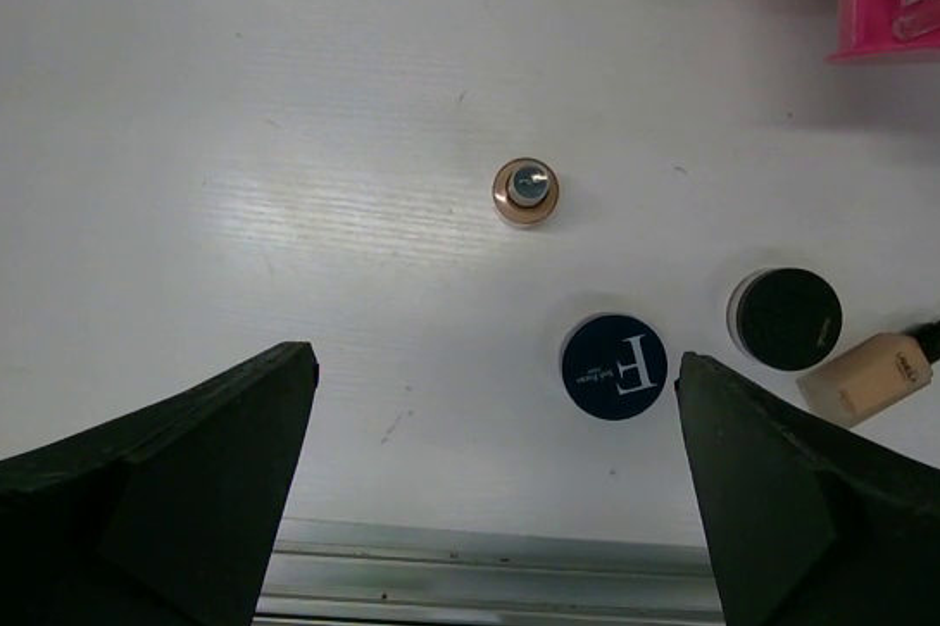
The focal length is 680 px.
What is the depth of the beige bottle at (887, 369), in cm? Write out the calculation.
Actual size ≈ 3.9 cm
Endpoints: (870, 338), (903, 397)
Size in pixels = √((903 - 870)² + (397 - 338)²) = 68 px
Depth = focal length × actual size / size in pixels = 680 × 3.9 / 68 = 39.0 cm
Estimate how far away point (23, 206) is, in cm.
41.1
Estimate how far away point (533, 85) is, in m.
0.417
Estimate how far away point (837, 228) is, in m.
0.426
